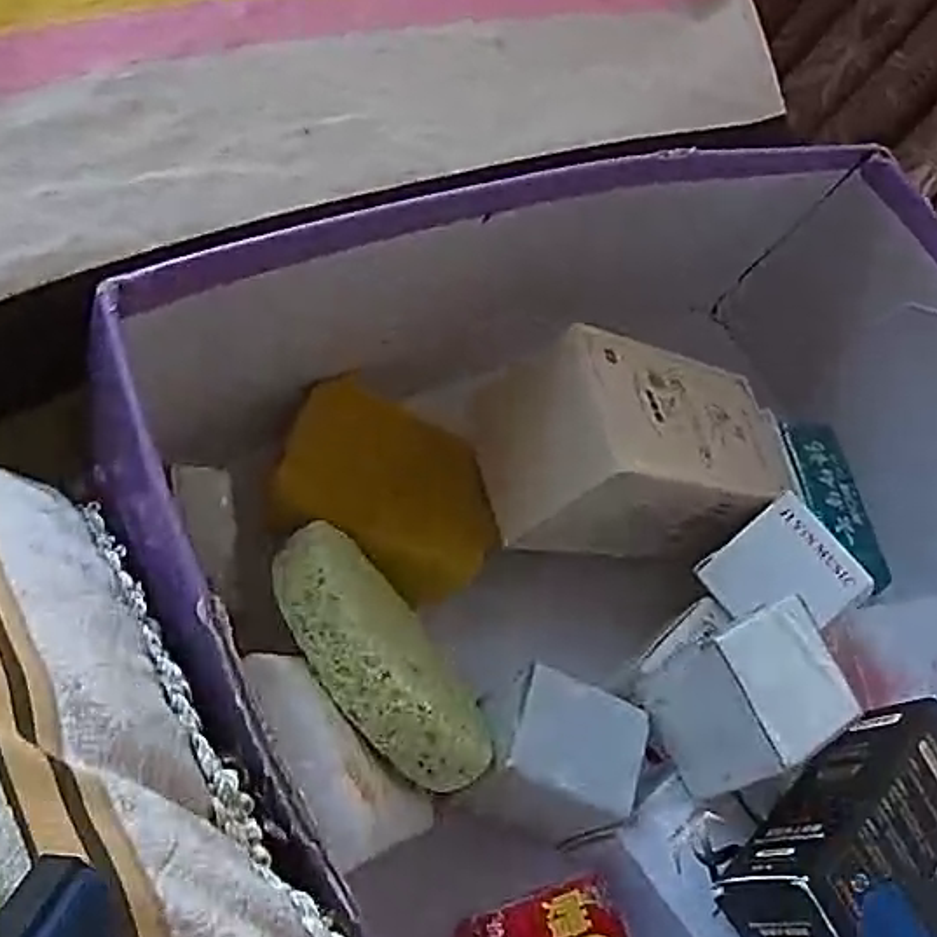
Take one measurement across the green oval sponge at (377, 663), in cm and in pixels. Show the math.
True size: about 7.6 cm
Edges: (290, 538), (463, 787)
Size in pixels = sqrt((463 - 290)^2 + (787 - 538)^2) = 303 px
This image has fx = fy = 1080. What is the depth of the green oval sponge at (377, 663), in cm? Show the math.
Distance = focal length * true size / size in pixels = 1080 * 7.6 / 303 = 27.1 cm
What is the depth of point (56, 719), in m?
0.14
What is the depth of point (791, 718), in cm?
27.2
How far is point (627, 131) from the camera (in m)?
0.31
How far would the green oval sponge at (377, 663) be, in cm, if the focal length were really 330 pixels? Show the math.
Distance = focal length * true size / size in pixels = 330 * 7.6 / 303 = 8.3 cm
